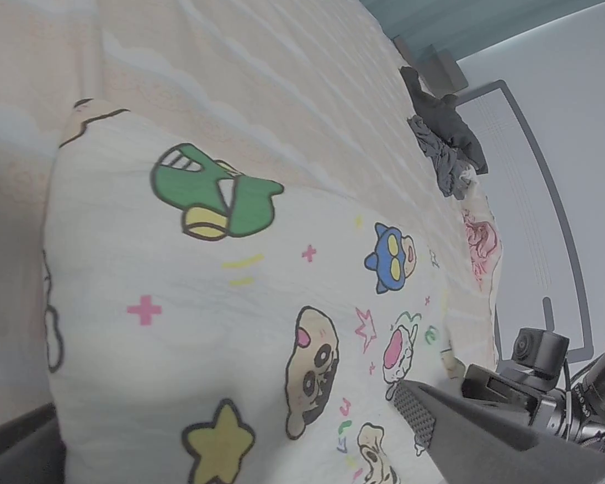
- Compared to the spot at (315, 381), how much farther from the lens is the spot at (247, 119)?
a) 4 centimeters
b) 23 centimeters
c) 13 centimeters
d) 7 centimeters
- d) 7 centimeters
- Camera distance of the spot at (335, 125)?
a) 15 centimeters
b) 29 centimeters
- b) 29 centimeters
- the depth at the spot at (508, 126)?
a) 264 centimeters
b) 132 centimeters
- b) 132 centimeters
